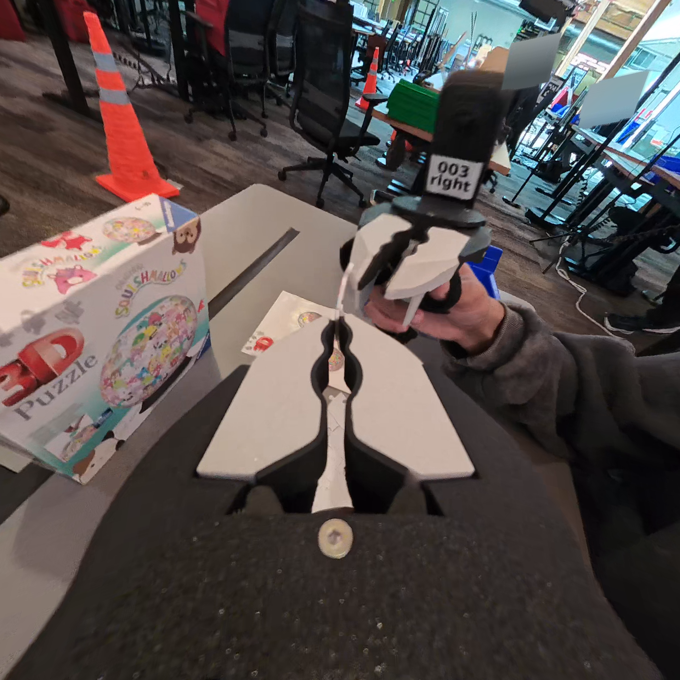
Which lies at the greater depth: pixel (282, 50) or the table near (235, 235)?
Pixel (282, 50).
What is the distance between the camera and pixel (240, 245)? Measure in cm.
54.6 cm.
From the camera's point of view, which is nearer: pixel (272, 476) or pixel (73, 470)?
Pixel (272, 476).
